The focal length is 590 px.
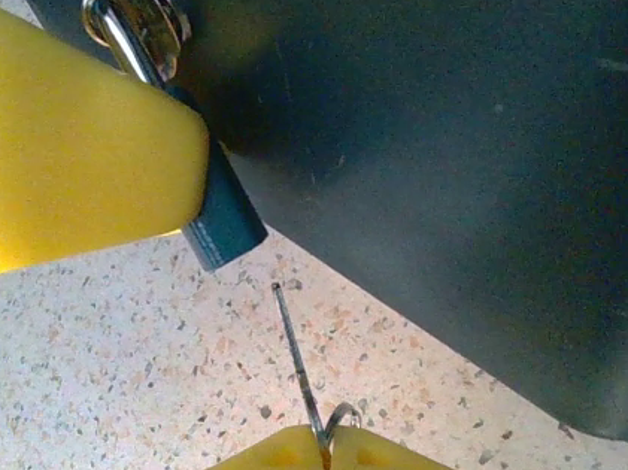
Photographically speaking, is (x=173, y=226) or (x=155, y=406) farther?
(x=155, y=406)

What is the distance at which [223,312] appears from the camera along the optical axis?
0.183 m

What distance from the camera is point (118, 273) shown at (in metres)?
0.218

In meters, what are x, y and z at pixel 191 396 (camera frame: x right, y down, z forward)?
(-0.037, 0.049, 0.178)

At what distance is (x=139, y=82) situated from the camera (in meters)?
0.070

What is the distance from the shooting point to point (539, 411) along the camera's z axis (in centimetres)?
12.4

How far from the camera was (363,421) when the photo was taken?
0.144 metres

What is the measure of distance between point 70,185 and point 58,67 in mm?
13

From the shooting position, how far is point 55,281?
0.238 meters

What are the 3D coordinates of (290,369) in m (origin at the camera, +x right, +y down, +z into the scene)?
(-0.007, 0.037, 0.162)

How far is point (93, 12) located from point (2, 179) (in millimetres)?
33

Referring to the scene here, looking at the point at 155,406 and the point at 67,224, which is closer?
the point at 67,224

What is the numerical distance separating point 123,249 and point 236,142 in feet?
0.435

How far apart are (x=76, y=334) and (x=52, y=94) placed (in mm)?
175

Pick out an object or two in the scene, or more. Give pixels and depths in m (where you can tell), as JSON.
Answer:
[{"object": "key", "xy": [296, 357]}, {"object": "tin", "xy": [512, 103]}, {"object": "padlock", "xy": [224, 224], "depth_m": 0.081}, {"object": "desk", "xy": [20, 417], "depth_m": 0.219}]

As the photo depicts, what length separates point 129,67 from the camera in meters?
0.084

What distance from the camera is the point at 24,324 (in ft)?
0.784

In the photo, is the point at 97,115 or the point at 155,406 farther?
the point at 155,406
